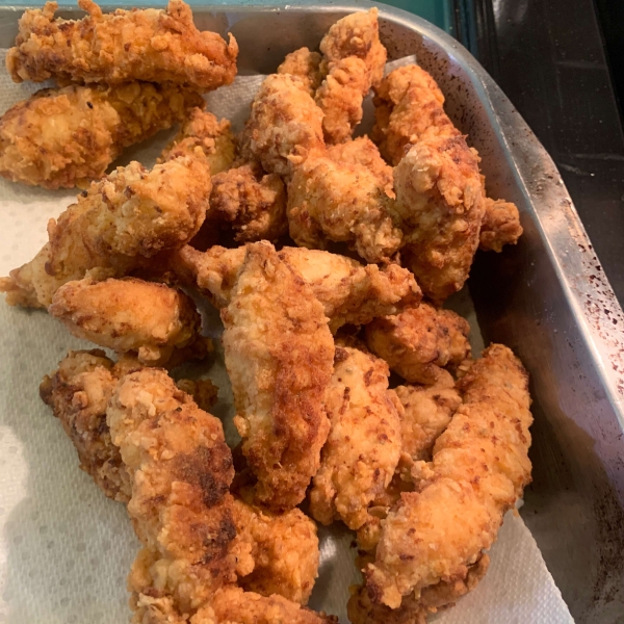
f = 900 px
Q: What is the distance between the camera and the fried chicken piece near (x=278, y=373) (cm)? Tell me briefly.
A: 38 cm or so.
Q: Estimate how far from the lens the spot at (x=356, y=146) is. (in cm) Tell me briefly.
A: Approximately 49 cm.
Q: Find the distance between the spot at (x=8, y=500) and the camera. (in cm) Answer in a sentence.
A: I'd say 42 cm.
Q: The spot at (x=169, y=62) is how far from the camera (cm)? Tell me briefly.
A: Looks like 47 cm.
